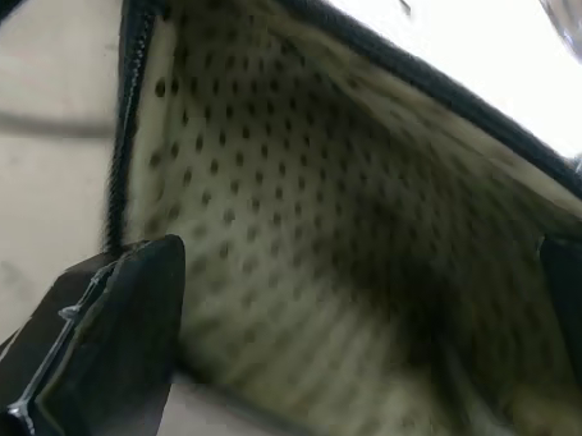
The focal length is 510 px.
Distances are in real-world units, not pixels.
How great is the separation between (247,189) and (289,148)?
0.019 meters

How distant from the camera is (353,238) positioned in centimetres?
15.8

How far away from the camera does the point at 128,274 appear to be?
0.073m

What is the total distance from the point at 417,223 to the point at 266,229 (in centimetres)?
4.6

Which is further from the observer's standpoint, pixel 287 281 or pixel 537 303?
pixel 287 281

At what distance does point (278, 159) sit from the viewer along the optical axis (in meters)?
0.145

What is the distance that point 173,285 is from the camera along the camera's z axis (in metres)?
0.093

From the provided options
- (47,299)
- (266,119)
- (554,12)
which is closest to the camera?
(47,299)

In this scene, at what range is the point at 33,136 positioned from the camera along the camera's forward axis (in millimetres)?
116

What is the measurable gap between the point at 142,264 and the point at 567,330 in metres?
0.072

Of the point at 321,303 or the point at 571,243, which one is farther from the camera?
the point at 321,303

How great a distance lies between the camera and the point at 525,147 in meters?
0.074

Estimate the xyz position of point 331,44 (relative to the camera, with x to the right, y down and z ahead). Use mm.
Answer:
(6, -27, 78)

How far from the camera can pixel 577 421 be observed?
0.091 m

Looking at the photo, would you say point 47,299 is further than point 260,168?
No

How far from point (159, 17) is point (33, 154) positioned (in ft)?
0.156

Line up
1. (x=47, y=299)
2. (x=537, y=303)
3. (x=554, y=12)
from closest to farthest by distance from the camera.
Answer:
(x=47, y=299)
(x=537, y=303)
(x=554, y=12)

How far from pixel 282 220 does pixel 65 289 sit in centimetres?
8.2

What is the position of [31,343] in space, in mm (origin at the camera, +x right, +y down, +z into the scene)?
(-31, 15, 61)

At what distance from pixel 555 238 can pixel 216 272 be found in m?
0.076

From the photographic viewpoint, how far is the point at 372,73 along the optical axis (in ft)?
0.264

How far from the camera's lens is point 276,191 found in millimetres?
145

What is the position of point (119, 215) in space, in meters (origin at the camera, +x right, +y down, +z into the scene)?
(-0.039, -0.001, 0.115)
